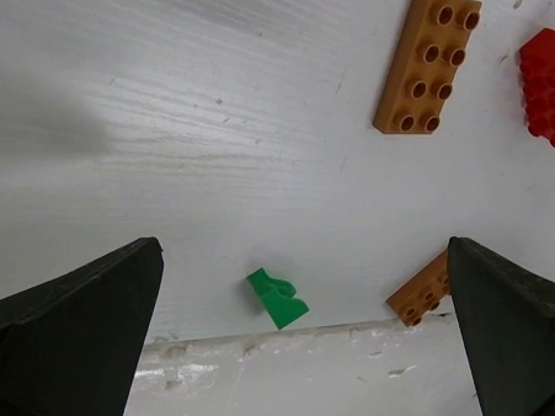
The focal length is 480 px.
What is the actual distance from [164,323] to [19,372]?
0.491 feet

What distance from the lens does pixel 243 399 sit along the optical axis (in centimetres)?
29.9

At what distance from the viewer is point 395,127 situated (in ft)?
0.706

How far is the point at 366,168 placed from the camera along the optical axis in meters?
0.235

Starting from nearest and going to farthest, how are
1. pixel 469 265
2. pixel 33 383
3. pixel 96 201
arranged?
pixel 33 383 < pixel 469 265 < pixel 96 201

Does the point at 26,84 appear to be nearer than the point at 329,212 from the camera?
Yes

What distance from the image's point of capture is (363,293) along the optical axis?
0.297m

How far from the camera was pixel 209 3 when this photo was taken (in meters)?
0.159

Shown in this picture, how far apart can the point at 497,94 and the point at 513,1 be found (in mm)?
49

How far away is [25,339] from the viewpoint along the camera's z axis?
0.089m

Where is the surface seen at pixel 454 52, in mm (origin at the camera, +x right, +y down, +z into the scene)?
(76, -67, 200)

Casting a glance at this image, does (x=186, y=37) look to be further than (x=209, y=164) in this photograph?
No

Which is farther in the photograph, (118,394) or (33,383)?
(118,394)

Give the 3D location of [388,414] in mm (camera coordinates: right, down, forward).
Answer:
(98, 181, 419)

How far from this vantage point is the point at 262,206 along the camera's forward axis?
22.0 cm

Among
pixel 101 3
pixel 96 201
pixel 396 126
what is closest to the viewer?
pixel 101 3

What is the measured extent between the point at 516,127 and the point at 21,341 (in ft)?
0.890

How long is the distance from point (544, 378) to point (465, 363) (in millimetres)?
394

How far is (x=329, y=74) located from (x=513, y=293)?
0.127 m

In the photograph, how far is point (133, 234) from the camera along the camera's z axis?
0.198m

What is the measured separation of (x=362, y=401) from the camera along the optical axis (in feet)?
1.242

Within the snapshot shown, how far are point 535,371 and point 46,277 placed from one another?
0.566 feet

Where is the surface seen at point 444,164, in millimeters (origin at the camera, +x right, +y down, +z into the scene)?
(94, -24, 262)
